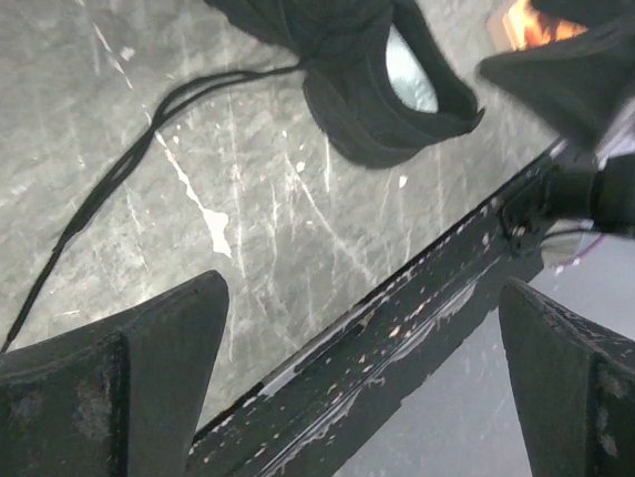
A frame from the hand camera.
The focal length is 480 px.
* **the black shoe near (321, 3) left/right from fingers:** left: 1.3 inches
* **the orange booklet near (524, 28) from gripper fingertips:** 17.5 inches
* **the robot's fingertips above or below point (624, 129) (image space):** below
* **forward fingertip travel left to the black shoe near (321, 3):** 8.2 inches
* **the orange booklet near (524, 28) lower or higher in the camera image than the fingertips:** higher
